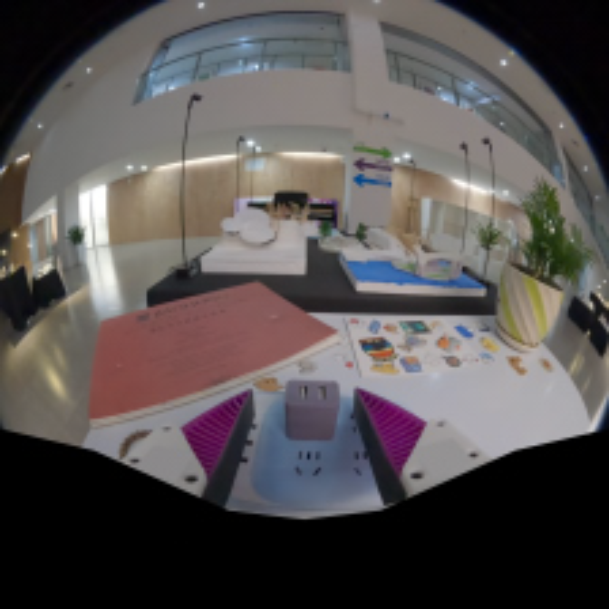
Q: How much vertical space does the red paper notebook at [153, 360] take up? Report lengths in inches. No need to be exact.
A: 1 inch.
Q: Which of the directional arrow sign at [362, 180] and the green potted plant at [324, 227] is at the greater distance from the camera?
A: The directional arrow sign.
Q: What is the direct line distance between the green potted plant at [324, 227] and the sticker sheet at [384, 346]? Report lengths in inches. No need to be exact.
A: 35 inches.
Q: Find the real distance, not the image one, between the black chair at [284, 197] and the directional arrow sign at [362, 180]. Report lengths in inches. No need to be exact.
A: 50 inches.
